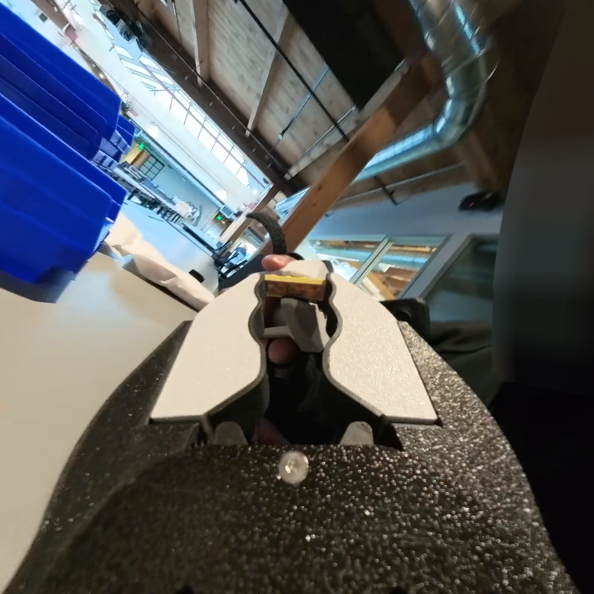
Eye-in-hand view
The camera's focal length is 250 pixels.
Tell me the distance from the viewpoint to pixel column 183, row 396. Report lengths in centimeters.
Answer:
around 6.6 centimeters
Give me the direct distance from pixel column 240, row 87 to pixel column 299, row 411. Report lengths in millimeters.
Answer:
around 6172 millimeters
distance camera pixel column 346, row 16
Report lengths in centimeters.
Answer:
around 168.0 centimeters
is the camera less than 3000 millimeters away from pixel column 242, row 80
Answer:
no
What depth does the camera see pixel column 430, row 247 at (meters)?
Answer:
around 2.706 meters
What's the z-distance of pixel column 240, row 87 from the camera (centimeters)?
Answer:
around 476.1 centimeters
